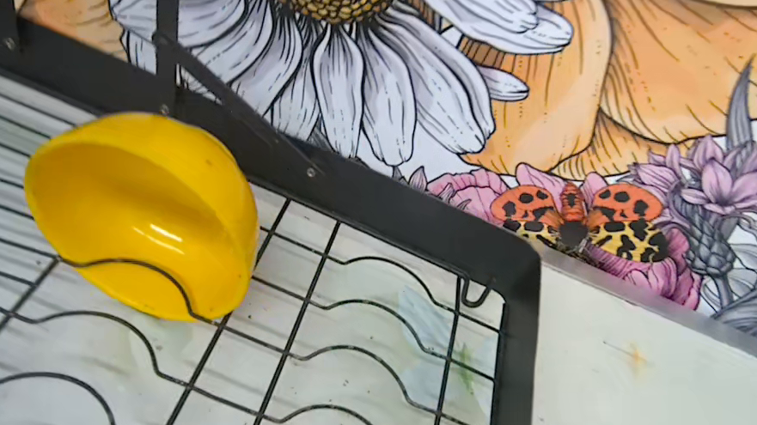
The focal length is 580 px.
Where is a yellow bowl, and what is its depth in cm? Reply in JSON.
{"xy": [149, 215], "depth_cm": 31.1}
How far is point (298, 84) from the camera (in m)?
0.453
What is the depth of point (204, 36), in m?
0.440
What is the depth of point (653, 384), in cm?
42.6
